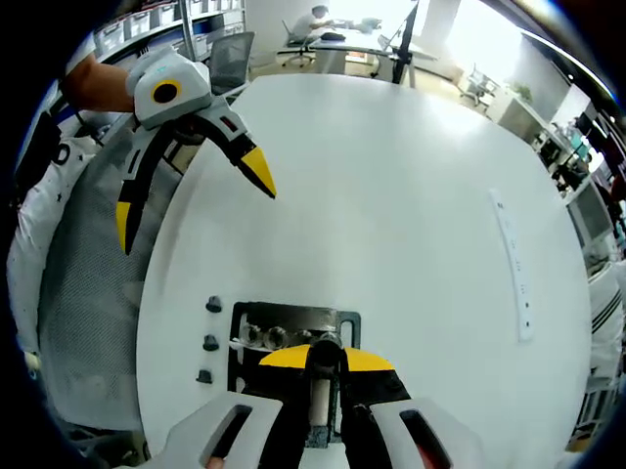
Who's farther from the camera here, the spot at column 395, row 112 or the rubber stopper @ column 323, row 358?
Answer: The spot at column 395, row 112.
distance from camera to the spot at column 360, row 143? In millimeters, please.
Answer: Roughly 329 mm.
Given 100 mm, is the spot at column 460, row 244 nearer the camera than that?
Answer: No.
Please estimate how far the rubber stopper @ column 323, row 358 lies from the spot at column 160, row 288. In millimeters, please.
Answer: Roughly 236 mm.
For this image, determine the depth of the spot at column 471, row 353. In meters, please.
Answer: Roughly 0.194 m.
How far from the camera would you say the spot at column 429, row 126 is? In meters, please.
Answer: Roughly 0.381 m.
